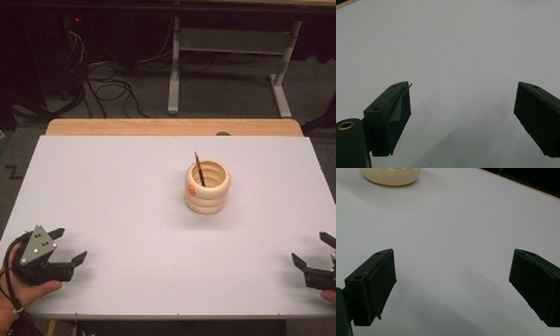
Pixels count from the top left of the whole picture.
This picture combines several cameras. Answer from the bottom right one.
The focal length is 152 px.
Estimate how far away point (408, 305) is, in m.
0.124
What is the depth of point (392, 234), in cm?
17.5
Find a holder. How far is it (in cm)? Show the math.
Location: (389, 176)
Edges: (364, 177), (418, 177)
Size in the image = 418 - 364 = 54 px
Physical size ~ 8.7 cm
Distance = focal length * physical size / size in the image = 152 * 8.7 / 54 = 24.5 cm
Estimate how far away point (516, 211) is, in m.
0.268
